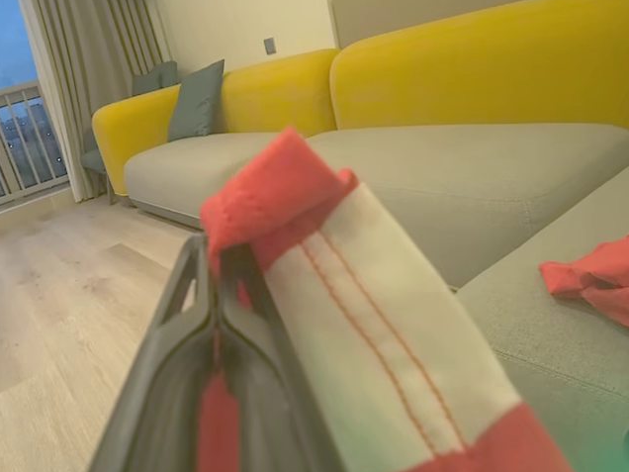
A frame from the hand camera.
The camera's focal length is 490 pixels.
Input: Tell me the distance between the camera and the spot at <206, 17>. Answer in meters.
Output: 3.24
Input: whether the spot at <482, 108> is farther from the viewer than the spot at <475, 148>
Output: yep
Input: Which one is farther, camera-wise: the spot at <224, 104> or the spot at <566, 342>?
Output: spot at <224, 104>
